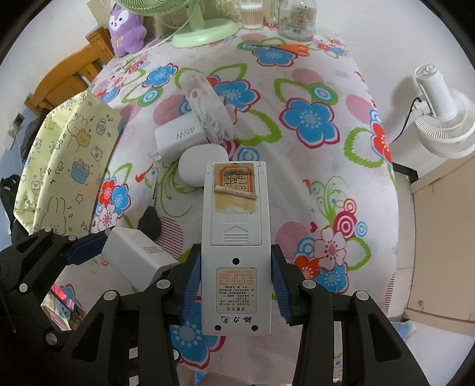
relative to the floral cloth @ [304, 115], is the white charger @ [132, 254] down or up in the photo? down
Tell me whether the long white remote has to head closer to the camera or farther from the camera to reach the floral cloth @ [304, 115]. farther
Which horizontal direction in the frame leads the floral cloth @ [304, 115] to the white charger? left
